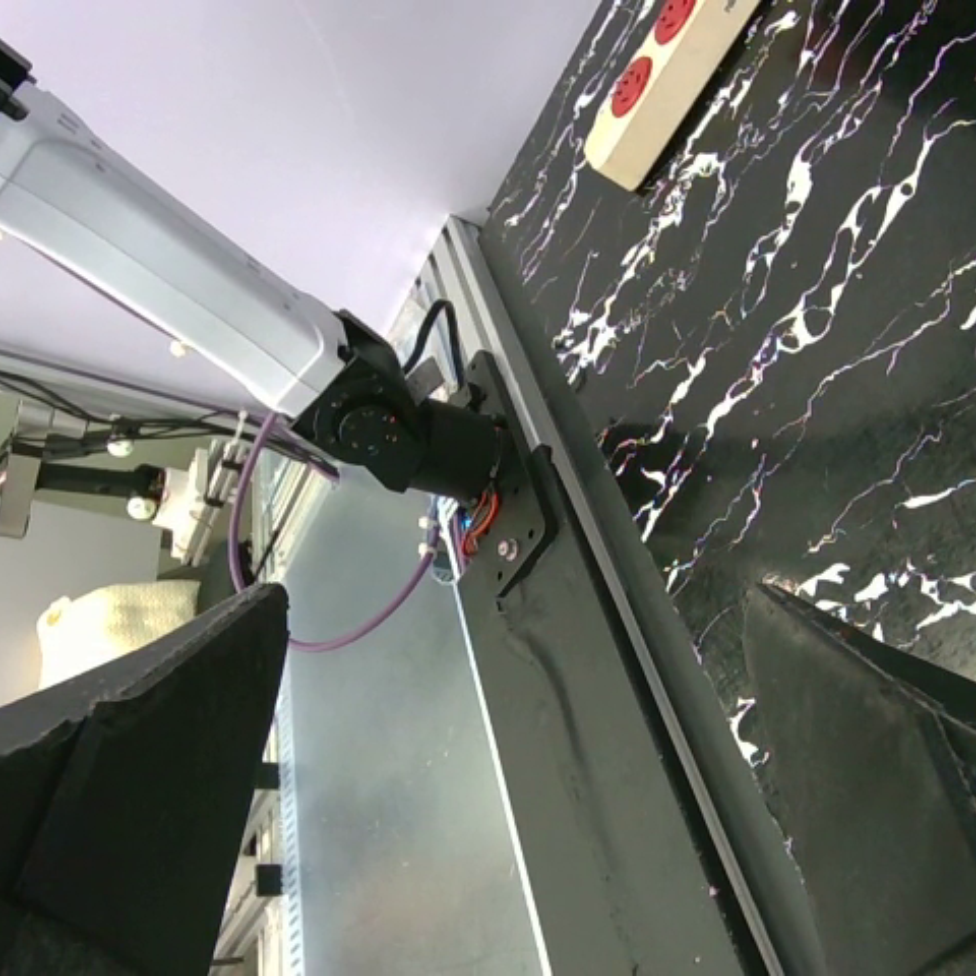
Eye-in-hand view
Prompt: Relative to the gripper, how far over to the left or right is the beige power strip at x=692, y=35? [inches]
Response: right 3.8 in

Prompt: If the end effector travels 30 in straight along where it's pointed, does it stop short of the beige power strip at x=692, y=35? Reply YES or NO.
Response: NO

